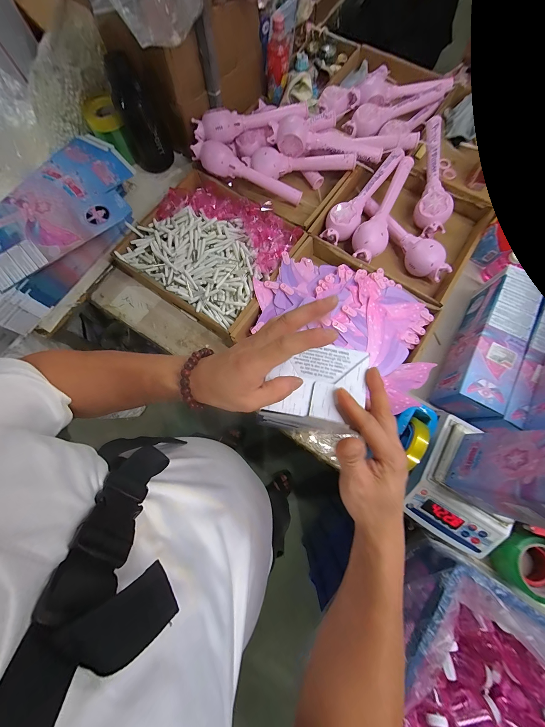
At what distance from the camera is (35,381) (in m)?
0.25

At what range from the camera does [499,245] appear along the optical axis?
63.8cm

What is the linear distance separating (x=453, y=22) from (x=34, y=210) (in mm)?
1897

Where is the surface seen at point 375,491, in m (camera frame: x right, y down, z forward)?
(0.087, 0.108, 0.213)

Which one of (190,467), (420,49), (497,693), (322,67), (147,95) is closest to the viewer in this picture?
(190,467)

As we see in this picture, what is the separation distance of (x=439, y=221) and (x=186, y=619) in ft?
2.92

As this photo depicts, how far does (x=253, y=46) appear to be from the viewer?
0.68m

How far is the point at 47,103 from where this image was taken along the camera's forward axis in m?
0.67

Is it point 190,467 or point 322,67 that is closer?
point 190,467

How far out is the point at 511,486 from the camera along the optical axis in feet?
1.14

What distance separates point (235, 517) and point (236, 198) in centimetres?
74.5

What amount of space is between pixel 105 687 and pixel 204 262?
2.166 ft

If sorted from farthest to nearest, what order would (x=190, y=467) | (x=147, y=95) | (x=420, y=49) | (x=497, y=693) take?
(x=420, y=49), (x=147, y=95), (x=497, y=693), (x=190, y=467)

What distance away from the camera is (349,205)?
0.66 meters

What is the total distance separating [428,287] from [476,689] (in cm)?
82.4

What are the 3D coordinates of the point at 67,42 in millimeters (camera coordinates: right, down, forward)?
(-536, -841, 664)

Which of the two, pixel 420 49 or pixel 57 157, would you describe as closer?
pixel 57 157

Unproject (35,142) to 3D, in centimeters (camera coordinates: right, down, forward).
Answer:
(-70.9, -66.2, 75.8)

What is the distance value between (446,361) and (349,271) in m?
0.32

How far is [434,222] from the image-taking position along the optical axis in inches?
26.31

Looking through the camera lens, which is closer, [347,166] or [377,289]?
[377,289]

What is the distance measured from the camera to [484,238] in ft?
2.12

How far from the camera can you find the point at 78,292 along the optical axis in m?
0.67
